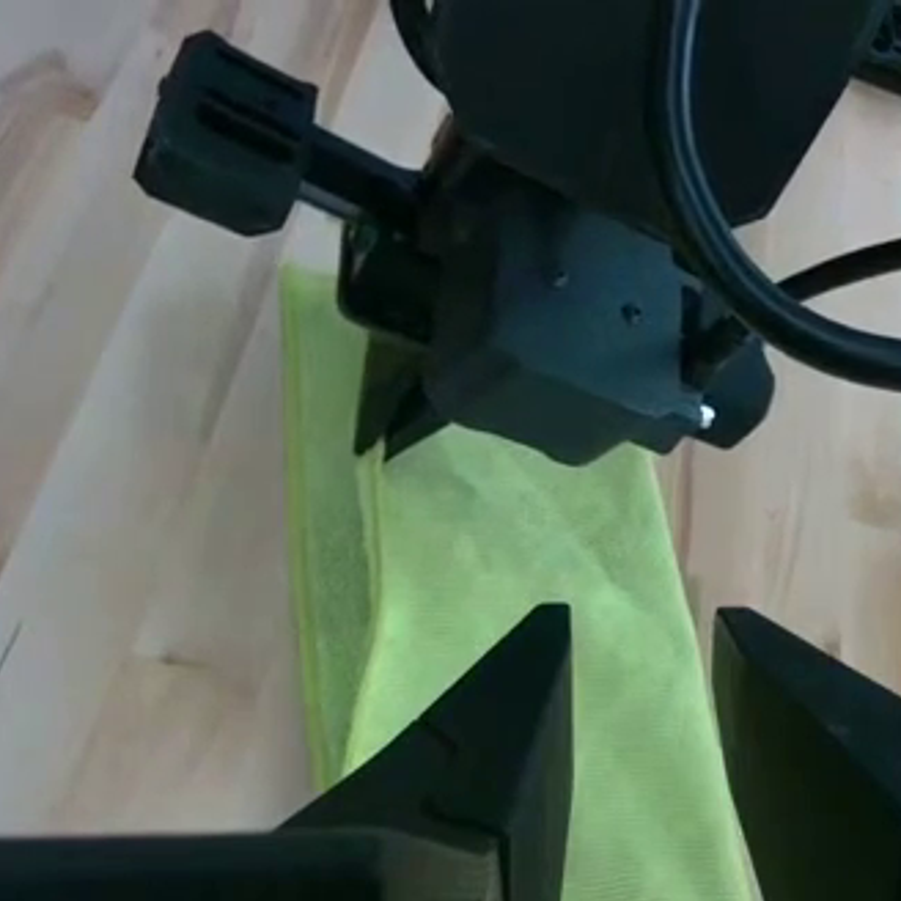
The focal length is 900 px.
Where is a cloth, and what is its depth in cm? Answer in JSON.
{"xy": [460, 534], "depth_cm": 34.2}
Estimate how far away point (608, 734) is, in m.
0.33
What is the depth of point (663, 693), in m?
0.34
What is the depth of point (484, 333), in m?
0.18
